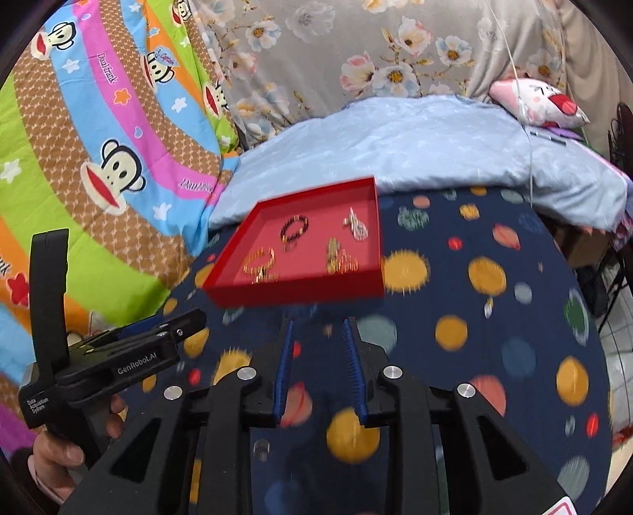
(1) Order point 348,187 and point 148,167 by distance to the camera: which is closest?
Solution: point 348,187
(2) Order point 365,399 and point 457,130 by distance to the camera: which is closest?
Solution: point 365,399
(3) Order point 342,273 and point 179,258 by distance to the camera: which is closest?
Solution: point 342,273
(4) How far apart are point 526,248 and point 457,130 in real space, point to point?
Solution: 52.4 cm
(5) Give me the depth of point 526,248.
Solution: 24.3 cm
